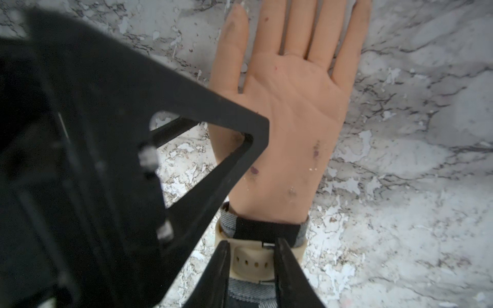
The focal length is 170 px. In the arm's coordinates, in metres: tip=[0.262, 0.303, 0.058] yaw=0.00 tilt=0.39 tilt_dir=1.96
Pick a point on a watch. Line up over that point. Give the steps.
Watch: pixel (250, 262)
Spot straight below the gripper: (258, 210)
Gap right in the image: about 0.002 m
Gap up in the image: about -0.003 m
Image right, in the arm's axes = (cos(yaw), sin(yaw)) = (cos(0.00), sin(0.00)) = (1.000, 0.000)
Image up, in the arm's axes = (-sin(yaw), cos(yaw)) = (0.000, 1.000)
Move = gap right * image right + gap up * image up = 0.002 * (1.000, 0.000) + (-0.003) * (0.000, 1.000) = (0.002, -0.003) m
Target = tip + move = (0.262, 0.303) + (0.002, -0.003) = (0.264, 0.300) m
Length of the move = sqrt(0.002^2 + (-0.003)^2) = 0.004 m
Lined up already (within 0.02 m)? 0.004 < 0.02, so yes
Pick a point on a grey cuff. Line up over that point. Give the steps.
Grey cuff: pixel (252, 290)
Spot straight below the gripper: (258, 210)
Gap right in the image: about 0.002 m
Gap up in the image: about -0.019 m
Image right, in the arm's axes = (cos(yaw), sin(yaw)) = (cos(0.00), sin(0.00)) = (1.000, 0.000)
Image up, in the arm's axes = (-sin(yaw), cos(yaw)) = (0.000, 1.000)
Move = gap right * image right + gap up * image up = 0.002 * (1.000, 0.000) + (-0.019) * (0.000, 1.000) = (0.002, -0.019) m
Target = tip + move = (0.262, 0.303) + (0.002, -0.019) = (0.264, 0.284) m
Length of the move = sqrt(0.002^2 + (-0.019)^2) = 0.019 m
Lined up already (within 0.02 m)? 0.019 < 0.02, so yes
